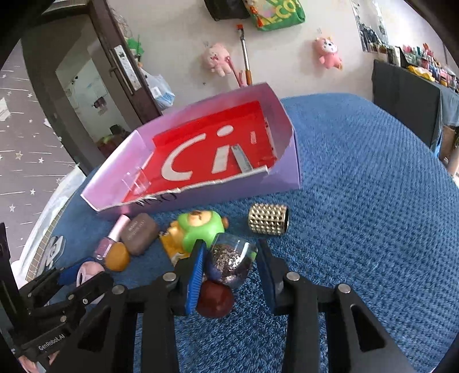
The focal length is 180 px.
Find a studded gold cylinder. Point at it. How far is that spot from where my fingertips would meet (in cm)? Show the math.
Where the fingertips would meet: pixel (231, 247), depth ≈ 12.9 cm
Studded gold cylinder: pixel (266, 219), depth ≈ 13.2 cm
Ahead = object depth − fingertip depth = 13.2 − 12.9 = 0.3 cm
Right of the fingertips ≈ 2.7 cm
Down from the fingertips ≈ -2.1 cm
Distance = √(ahead² + right² + down²) = √(0.3² + 2.7² + (-2.1)²) = 3.4 cm
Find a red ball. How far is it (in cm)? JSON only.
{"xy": [215, 301], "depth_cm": 8.5}
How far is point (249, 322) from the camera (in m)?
0.101
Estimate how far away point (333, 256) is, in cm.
11.2
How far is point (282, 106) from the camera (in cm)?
15.3
